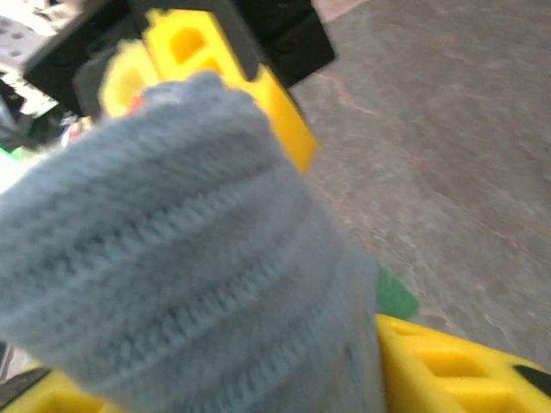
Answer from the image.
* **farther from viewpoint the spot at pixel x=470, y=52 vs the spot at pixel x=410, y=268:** the spot at pixel x=470, y=52
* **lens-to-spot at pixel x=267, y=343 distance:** 5.7 cm
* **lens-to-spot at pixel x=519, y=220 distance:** 30.6 cm
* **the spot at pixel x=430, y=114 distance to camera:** 39.9 cm
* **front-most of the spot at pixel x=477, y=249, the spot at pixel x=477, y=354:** the spot at pixel x=477, y=354
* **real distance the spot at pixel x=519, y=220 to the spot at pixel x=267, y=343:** 33.4 cm
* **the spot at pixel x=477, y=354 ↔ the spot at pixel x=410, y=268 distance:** 28.7 cm
